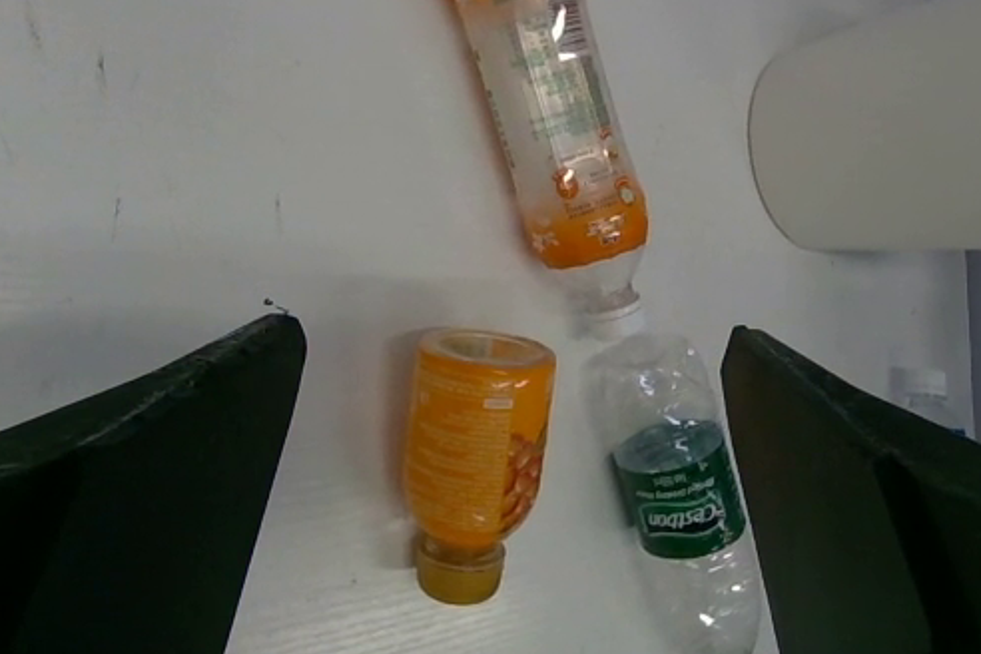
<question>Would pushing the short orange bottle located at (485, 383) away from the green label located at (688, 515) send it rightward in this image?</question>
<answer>No</answer>
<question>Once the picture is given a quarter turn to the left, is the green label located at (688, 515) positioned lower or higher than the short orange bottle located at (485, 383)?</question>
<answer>Higher</answer>
